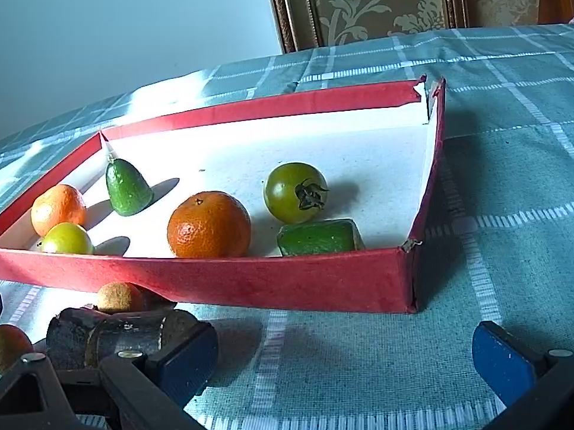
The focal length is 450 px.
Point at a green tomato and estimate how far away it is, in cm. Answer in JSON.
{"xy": [295, 189], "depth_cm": 22.8}
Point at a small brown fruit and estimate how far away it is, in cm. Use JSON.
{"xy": [5, 341], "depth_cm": 14.8}
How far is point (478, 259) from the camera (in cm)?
19.9
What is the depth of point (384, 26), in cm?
86.6
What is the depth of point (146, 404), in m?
0.070
